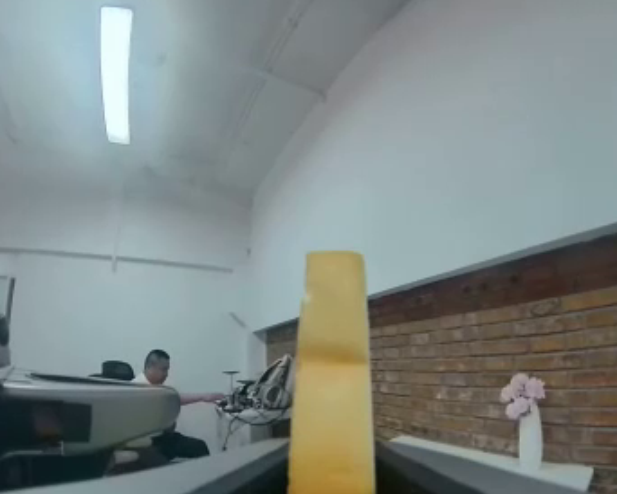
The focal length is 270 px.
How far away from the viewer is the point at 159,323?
2355 millimetres

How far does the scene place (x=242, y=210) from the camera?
3304mm

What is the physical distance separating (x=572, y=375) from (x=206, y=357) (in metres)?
2.70

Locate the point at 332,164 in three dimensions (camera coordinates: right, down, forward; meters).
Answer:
(0.146, -0.522, 1.743)

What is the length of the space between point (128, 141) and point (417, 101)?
1.94 m

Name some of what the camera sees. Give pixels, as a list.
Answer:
- slice [331,428]

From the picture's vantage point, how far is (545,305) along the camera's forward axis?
65.1cm

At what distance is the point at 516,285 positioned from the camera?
75.3 cm

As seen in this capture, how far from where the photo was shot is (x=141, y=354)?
7.078 ft

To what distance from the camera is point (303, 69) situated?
75.56 inches

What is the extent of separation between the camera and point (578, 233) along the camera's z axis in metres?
0.52

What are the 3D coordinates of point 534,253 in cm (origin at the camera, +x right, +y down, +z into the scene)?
(67.9, -1.3, 67.0)

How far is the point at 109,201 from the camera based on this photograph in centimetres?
254.1

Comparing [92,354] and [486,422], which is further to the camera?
[92,354]

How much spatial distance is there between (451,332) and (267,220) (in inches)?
81.88

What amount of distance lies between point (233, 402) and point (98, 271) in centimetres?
175.1

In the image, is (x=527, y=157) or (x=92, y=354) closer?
(x=527, y=157)

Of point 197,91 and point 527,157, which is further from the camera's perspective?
point 197,91
